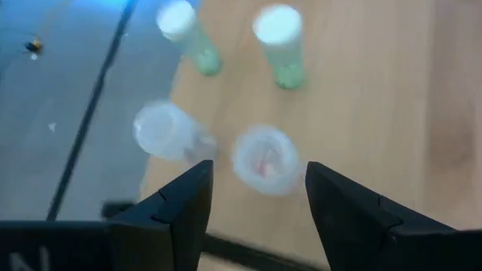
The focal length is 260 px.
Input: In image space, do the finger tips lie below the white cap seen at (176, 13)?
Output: Yes.
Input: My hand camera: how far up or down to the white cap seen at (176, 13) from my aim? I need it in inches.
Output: From the hand camera's perspective, the white cap seen at (176, 13) is offset from the gripper centerline by 2.7 in up.
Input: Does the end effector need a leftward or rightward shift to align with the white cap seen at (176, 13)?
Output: Measured against the claw, the white cap seen at (176, 13) lies left.
